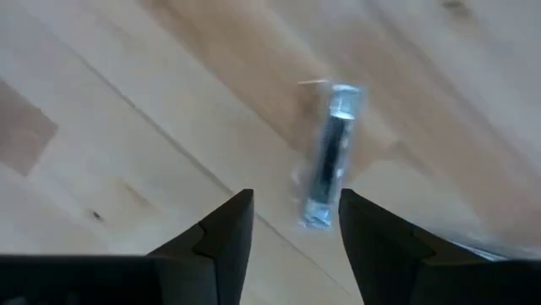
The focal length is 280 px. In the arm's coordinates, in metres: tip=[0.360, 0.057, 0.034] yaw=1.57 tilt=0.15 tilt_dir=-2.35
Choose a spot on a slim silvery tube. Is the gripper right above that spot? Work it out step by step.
Slim silvery tube: at (329, 157)
Spot straight below the gripper: (298, 166)
Offset right in the image ≈ 0.016 m
Offset up in the image ≈ 0.006 m
Image right, in the arm's axes = (cos(yaw), sin(yaw)) = (cos(1.57), sin(1.57)) = (0.001, 1.000)
Image up, in the arm's axes = (-sin(yaw), cos(yaw)) = (-1.000, 0.001)
Move = offset right · image right + offset up · image up = 0.016 · (0.001, 1.000) + 0.006 · (-1.000, 0.001) = (-0.006, 0.016) m
Target = tip + move = (0.360, 0.057) + (-0.006, 0.016) = (0.354, 0.073) m
Distance to move = √((-0.006)² + 0.016²) = 0.017 m
Lined up (within 0.02 m)? 0.017 < 0.02, so yes
